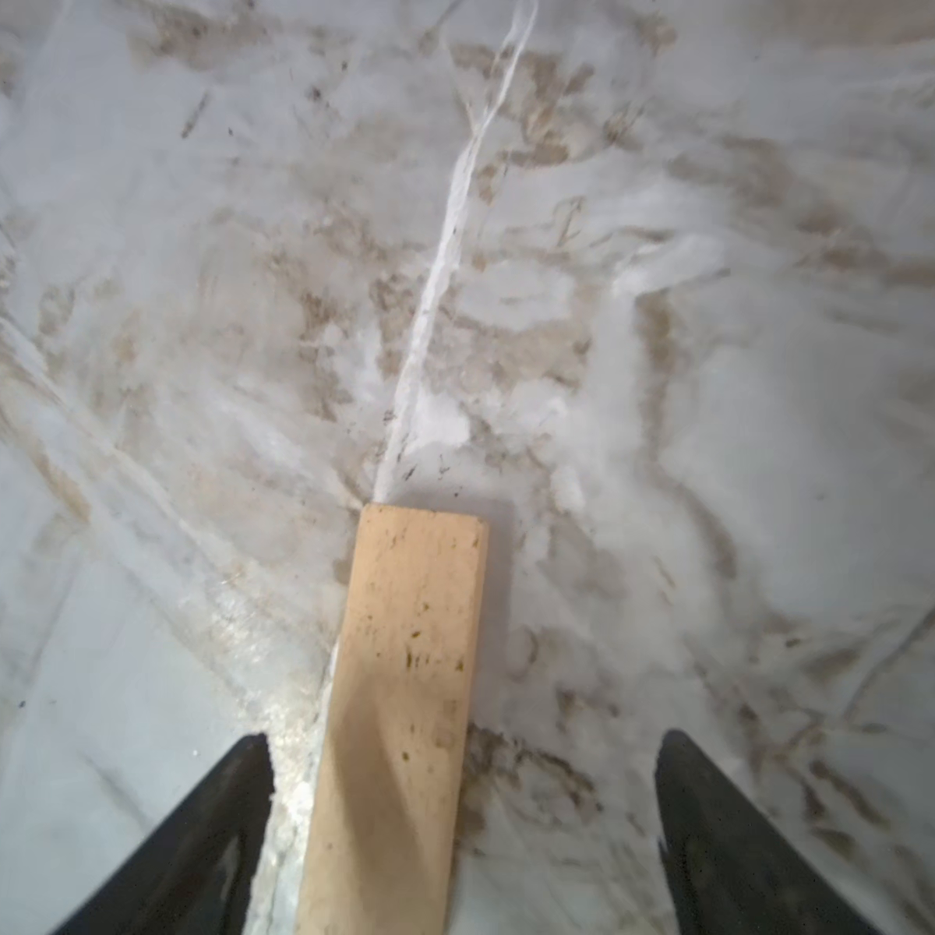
the pale plank @ (x=406, y=688) left-right relation to gripper = left
remaining fingertip advance to the pale plank @ (x=406, y=688) = 19 mm
